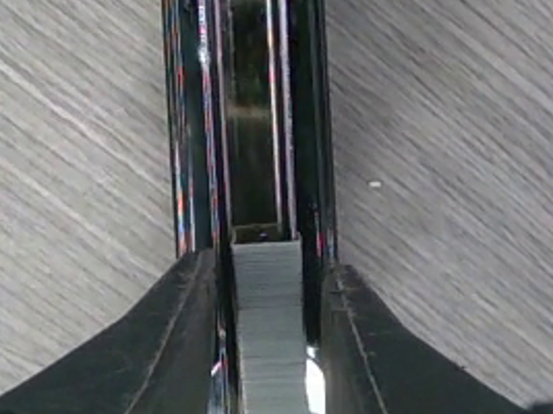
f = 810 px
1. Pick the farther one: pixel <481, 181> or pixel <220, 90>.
Pixel <481, 181>.
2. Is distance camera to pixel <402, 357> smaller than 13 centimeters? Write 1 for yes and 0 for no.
1
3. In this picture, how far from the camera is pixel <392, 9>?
17.2 centimeters.
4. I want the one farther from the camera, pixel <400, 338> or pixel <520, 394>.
Pixel <520, 394>.
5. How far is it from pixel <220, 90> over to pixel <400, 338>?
6.2 centimeters.
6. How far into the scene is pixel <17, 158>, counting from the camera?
17.7 centimeters.
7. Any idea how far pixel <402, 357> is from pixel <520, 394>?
10.9 centimeters.
